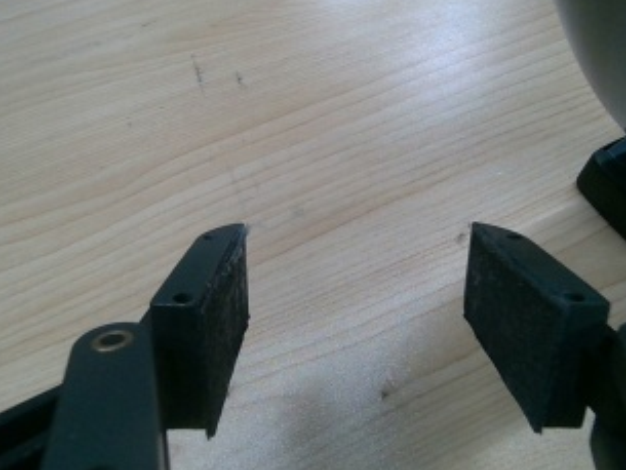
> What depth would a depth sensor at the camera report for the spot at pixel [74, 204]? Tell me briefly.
Its depth is about 209 mm.
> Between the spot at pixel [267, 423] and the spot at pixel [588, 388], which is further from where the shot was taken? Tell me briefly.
It would be the spot at pixel [267, 423].
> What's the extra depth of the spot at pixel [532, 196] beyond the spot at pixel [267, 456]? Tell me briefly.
Approximately 41 mm.
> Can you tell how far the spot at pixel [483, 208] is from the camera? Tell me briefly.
Somewhere near 178 mm.
